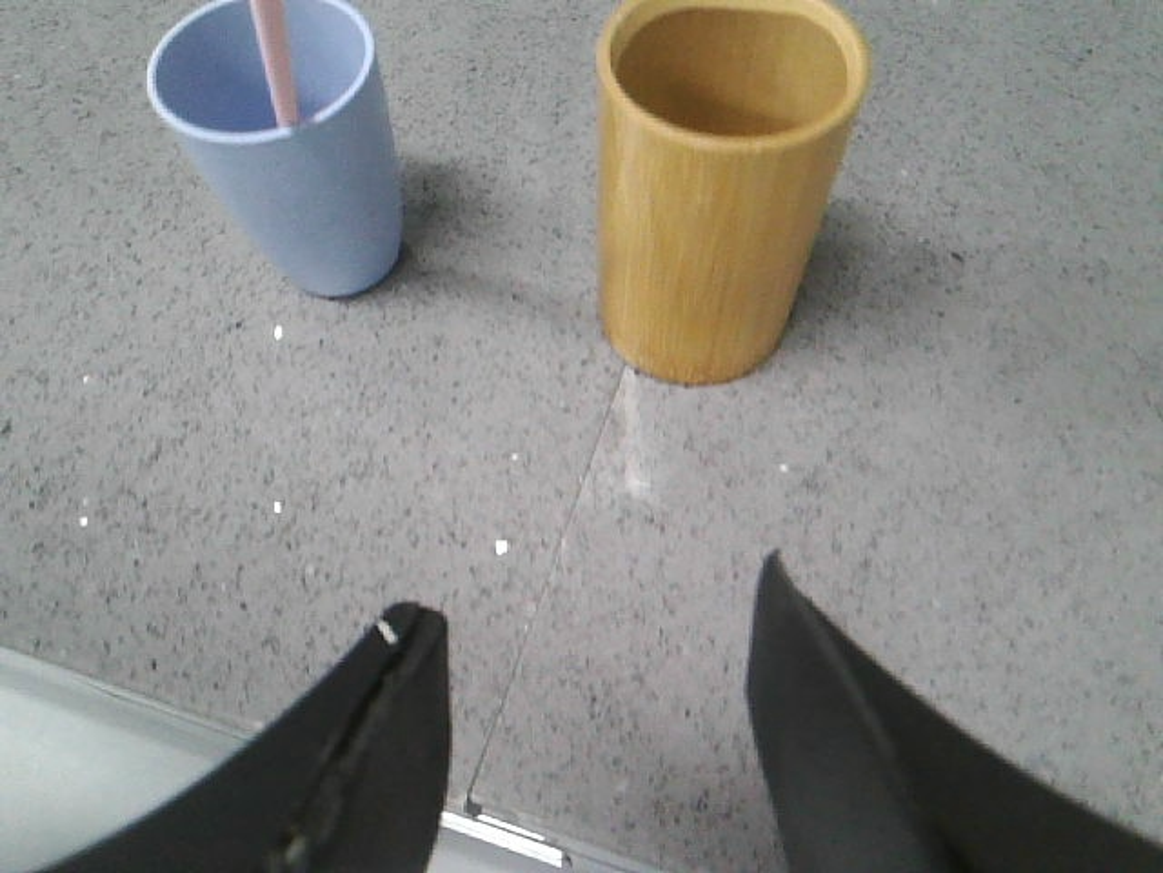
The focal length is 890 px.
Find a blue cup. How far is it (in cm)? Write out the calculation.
Pixel: (313, 186)
Edge pixels: (196, 165), (388, 126)
Size in pixels = √((388 − 196)² + (165 − 126)²) = 196 px
True size ≈ 6.9 cm
Depth = focal length × true size ÷ size in pixels = 890 × 6.9 ÷ 196 = 31.3 cm
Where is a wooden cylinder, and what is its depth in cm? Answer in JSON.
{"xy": [729, 99], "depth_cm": 32.6}
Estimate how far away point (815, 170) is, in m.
0.272
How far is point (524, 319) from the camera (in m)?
0.387
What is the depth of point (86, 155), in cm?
44.2
